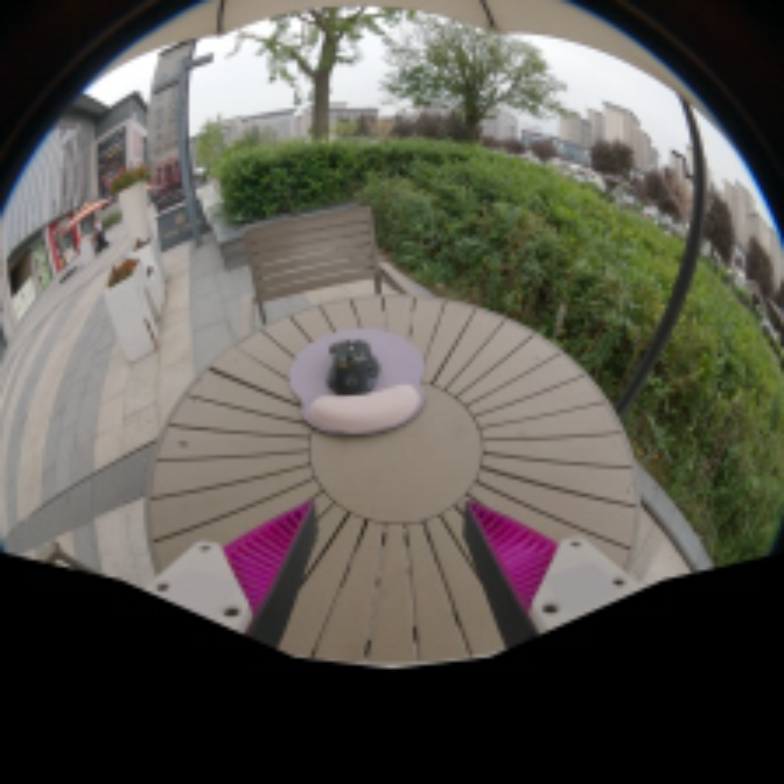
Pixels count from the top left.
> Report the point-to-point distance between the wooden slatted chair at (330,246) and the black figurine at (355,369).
approximately 0.754m
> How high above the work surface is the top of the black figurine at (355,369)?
approximately 0.044m
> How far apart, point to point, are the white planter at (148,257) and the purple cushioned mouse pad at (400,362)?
approximately 3.096m
